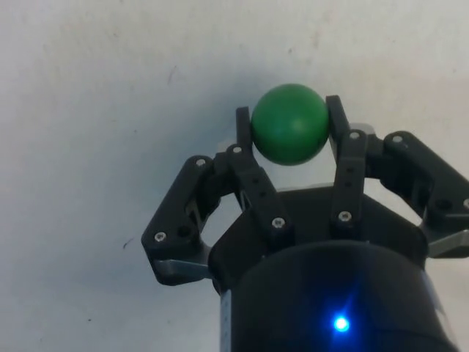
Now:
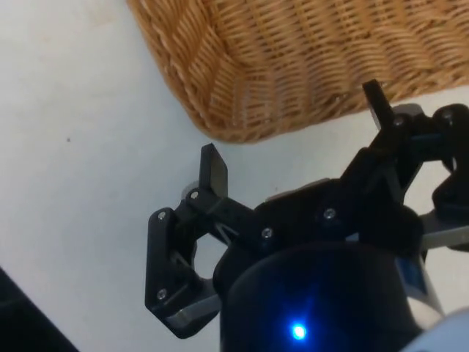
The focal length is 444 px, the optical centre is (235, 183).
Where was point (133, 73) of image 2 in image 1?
out of view
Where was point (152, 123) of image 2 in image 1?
out of view
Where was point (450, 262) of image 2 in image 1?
[408, 46]
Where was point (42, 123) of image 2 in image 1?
out of view
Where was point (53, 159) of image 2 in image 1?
out of view
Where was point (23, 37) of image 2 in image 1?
out of view
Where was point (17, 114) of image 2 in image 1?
out of view
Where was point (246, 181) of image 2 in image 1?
out of view
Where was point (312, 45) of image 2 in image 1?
out of view
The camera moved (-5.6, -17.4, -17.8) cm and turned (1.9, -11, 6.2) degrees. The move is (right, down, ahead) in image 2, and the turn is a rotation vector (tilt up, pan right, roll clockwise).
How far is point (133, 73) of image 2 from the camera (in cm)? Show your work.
In image 1: out of view, so can't triangulate
Depth ≈ 35.2 cm
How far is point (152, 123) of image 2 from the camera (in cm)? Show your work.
In image 1: out of view, so can't triangulate
Depth ≈ 37.8 cm
